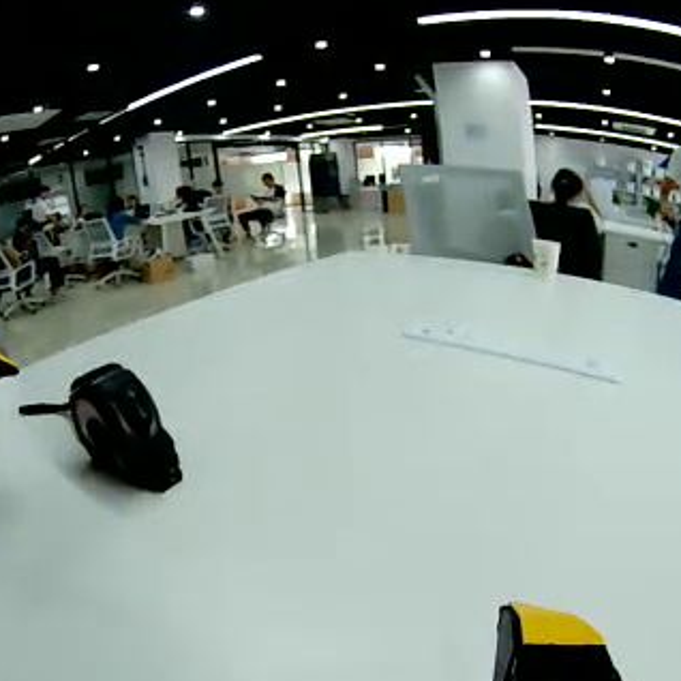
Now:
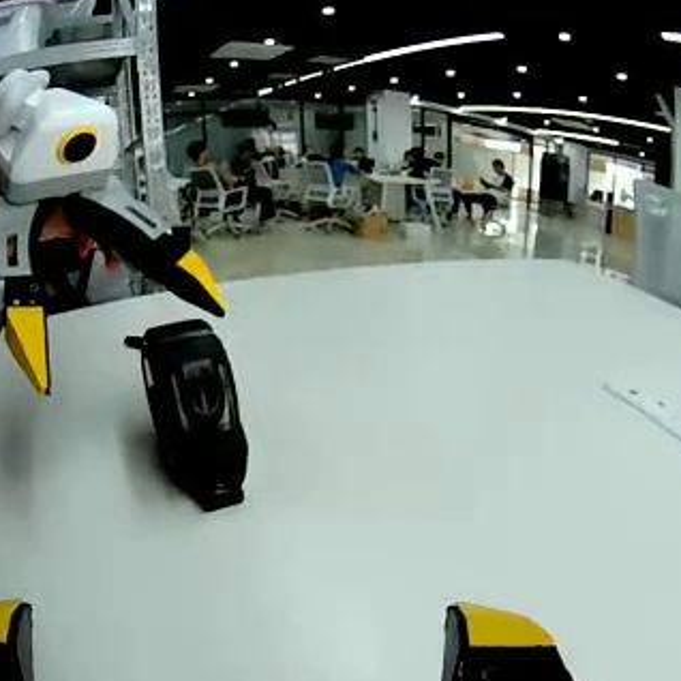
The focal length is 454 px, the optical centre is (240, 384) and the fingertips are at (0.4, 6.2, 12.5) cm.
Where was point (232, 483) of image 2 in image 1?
[174, 465]
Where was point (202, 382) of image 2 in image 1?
[136, 399]
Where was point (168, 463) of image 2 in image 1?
[117, 468]
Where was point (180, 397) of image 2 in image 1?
[122, 414]
